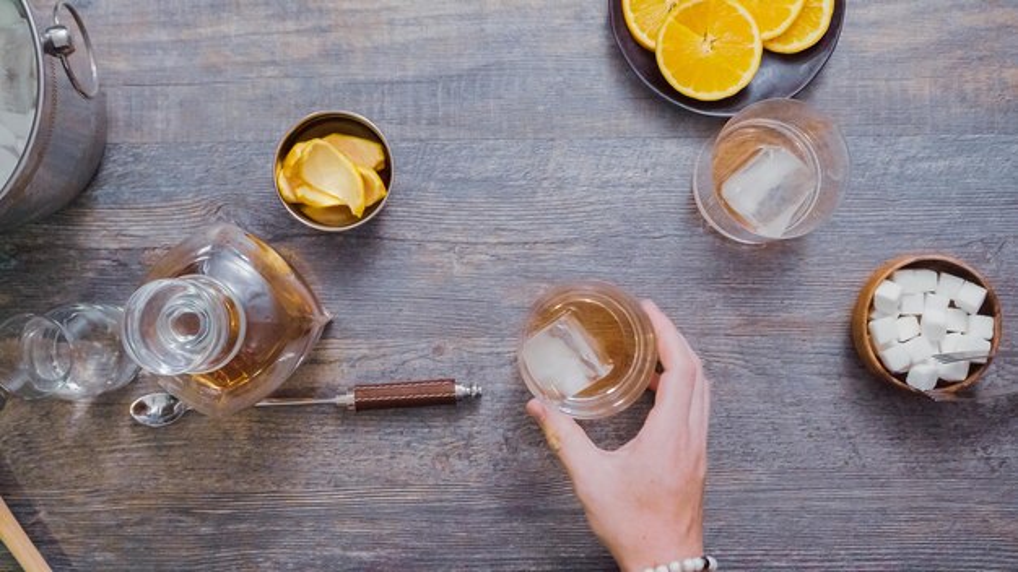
Query: Along the viewing direction, how far away is the glass with ice cubes seen at (771,173)? (in inches)
Result: approx. 34.3 in
Query: What distance is point (636,174) from the camera at? (in inches)
Result: approx. 35.0 in
Query: In the actual world, the glass with ice cubes seen at (771,173) is how far from the small metal bowl seen at (322,130)? (in inches)
Result: approx. 11.1 in
Query: Estimate depth: the small metal bowl seen at (322,130). (in inches)
Result: approx. 34.0 in
